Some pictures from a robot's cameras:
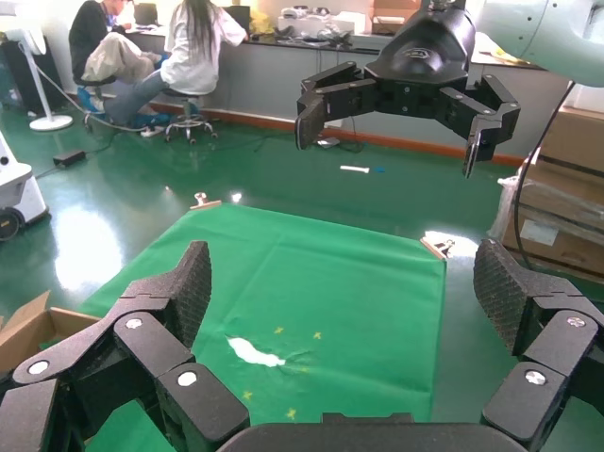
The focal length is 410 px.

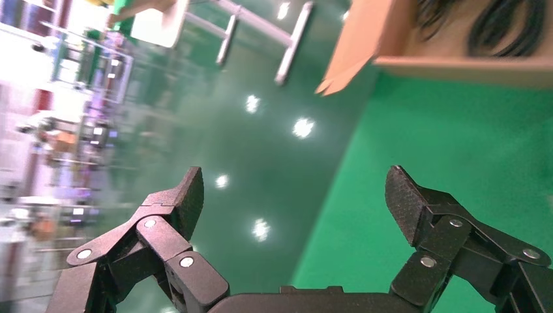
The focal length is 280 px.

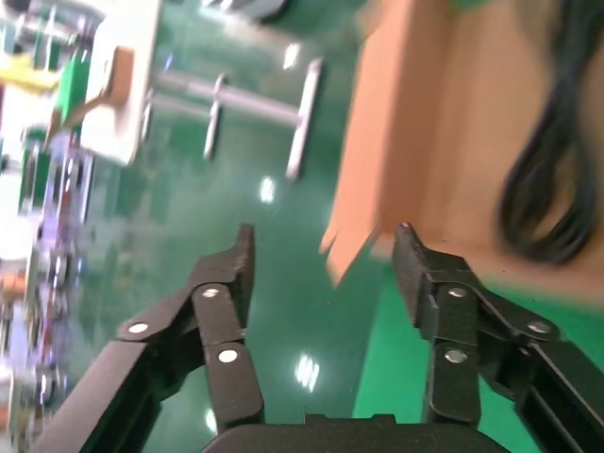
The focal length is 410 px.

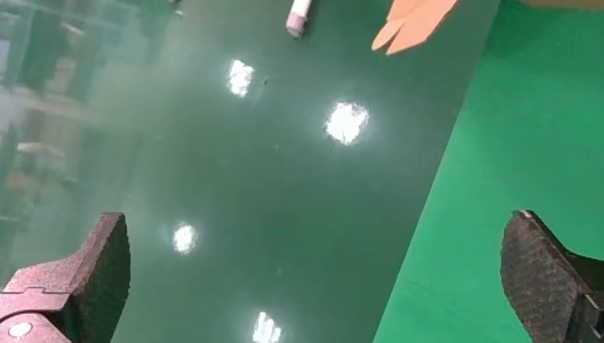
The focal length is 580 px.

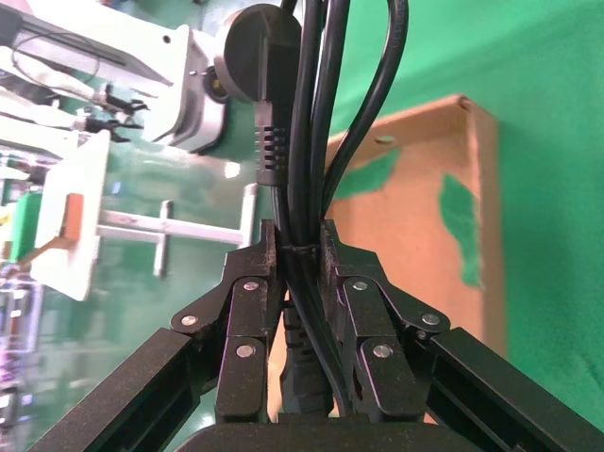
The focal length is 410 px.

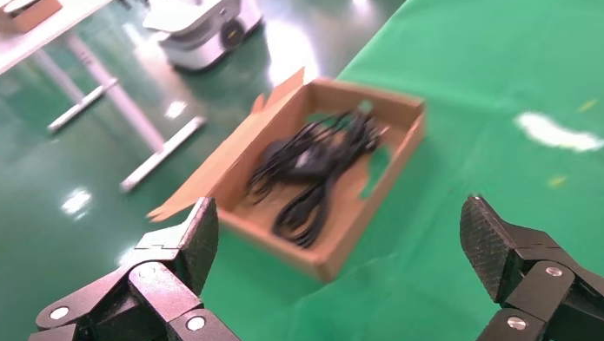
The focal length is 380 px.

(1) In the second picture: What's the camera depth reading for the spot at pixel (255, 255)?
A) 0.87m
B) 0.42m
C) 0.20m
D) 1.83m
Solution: D) 1.83m
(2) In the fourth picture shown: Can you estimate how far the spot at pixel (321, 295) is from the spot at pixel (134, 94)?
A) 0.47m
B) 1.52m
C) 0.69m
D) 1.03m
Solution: B) 1.52m
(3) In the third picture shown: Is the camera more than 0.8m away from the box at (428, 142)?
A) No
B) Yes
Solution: A) No
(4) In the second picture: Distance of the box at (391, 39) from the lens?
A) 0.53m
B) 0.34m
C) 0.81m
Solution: B) 0.34m
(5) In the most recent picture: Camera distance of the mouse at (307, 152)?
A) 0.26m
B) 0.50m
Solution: B) 0.50m
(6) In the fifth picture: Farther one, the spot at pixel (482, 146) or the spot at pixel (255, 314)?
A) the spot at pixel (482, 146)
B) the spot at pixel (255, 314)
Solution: A) the spot at pixel (482, 146)
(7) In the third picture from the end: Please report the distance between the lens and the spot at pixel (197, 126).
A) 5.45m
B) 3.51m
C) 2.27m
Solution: C) 2.27m
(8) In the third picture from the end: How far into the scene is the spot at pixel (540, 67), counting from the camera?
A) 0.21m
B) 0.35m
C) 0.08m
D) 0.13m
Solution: B) 0.35m
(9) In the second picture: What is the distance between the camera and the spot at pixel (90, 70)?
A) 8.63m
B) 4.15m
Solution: B) 4.15m
